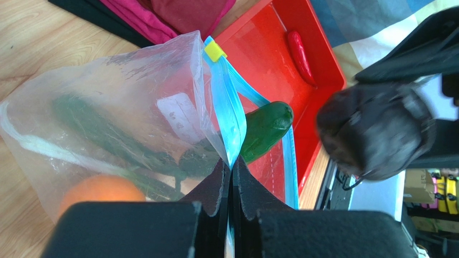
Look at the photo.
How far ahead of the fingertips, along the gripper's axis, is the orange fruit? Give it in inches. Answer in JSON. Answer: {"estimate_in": 0.8}
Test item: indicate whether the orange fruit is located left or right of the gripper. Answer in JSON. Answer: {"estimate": "left"}
